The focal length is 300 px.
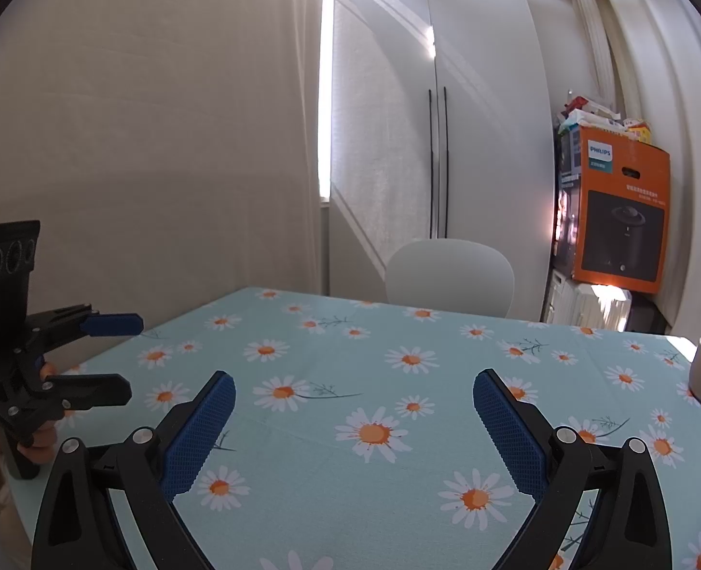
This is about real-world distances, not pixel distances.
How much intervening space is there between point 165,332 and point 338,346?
28.0 centimetres

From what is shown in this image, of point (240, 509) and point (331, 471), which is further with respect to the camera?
point (331, 471)

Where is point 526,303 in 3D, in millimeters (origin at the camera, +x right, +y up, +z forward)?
(759, -76, 1119)

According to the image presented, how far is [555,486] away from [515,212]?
1.222 metres

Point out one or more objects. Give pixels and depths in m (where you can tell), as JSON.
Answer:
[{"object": "white chair", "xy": [447, 277], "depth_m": 0.856}, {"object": "orange appliance box", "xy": [617, 209]}, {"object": "beige wall", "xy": [139, 160], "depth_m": 0.356}]

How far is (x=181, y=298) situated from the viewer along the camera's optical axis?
0.480 metres

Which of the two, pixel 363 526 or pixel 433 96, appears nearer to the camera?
pixel 363 526

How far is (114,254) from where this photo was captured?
341 mm

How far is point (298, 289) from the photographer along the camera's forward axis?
866mm

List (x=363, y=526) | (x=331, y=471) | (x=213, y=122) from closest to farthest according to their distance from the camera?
(x=363, y=526), (x=331, y=471), (x=213, y=122)

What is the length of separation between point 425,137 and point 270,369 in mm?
1121

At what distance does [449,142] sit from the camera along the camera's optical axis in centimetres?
105.4

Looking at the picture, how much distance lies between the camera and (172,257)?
0.451 meters

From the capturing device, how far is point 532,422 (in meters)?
0.071

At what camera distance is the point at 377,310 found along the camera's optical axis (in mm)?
512

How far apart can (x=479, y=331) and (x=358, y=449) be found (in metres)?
0.289

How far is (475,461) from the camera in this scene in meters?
0.190

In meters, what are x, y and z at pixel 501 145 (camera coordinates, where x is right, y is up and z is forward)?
(0.605, 0.560, 0.983)
